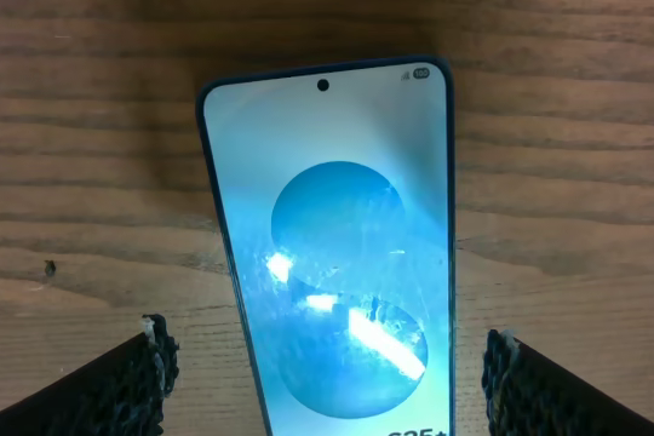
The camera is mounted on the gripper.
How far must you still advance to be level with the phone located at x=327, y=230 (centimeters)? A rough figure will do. 4
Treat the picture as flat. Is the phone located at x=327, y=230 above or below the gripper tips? above
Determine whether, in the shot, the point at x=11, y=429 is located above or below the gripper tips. below
